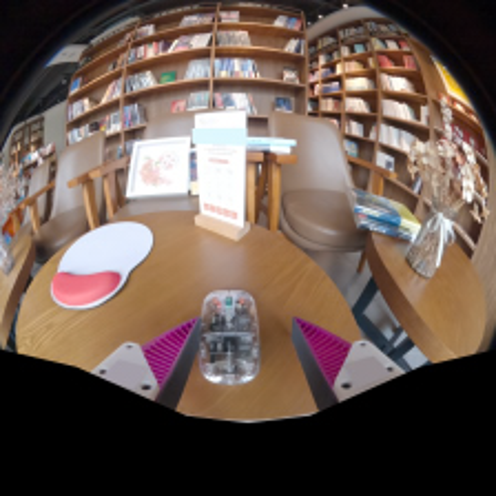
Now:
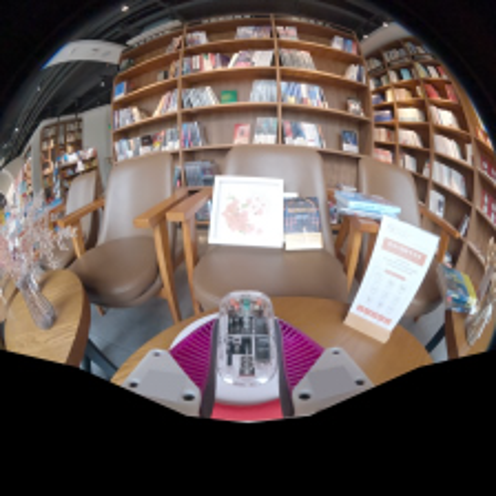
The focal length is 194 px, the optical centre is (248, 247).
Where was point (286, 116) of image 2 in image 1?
[220, 89]
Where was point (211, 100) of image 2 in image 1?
[150, 82]
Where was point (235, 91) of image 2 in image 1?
[174, 72]
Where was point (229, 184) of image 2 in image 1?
[145, 147]
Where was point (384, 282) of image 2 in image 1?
[212, 172]
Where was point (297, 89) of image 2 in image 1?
[232, 64]
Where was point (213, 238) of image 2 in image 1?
[130, 192]
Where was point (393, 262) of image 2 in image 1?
[213, 150]
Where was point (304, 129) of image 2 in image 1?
[235, 99]
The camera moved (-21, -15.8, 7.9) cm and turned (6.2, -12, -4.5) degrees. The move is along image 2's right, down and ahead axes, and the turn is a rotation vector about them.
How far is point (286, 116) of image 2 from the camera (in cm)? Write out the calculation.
Same point in image 1: (220, 89)
Lens distortion: too large to triangulate
Estimated depth ≈ 155.7 cm
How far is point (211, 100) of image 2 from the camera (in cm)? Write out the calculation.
Same point in image 1: (150, 82)
Lens distortion: too large to triangulate
Estimated depth ≈ 131.6 cm
